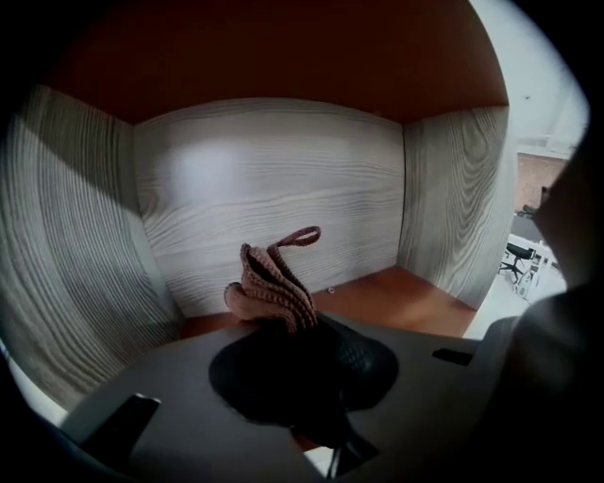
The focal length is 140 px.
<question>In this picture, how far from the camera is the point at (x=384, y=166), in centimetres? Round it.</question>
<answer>15 cm</answer>
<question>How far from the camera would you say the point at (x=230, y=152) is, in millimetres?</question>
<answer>98 mm</answer>
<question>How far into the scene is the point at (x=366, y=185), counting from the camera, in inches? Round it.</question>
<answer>6 in</answer>
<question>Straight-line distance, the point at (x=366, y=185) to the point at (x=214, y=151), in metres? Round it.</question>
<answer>0.15 m</answer>
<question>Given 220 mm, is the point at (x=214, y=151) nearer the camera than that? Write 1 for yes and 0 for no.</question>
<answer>1</answer>
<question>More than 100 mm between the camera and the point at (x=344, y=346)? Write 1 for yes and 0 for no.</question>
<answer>0</answer>
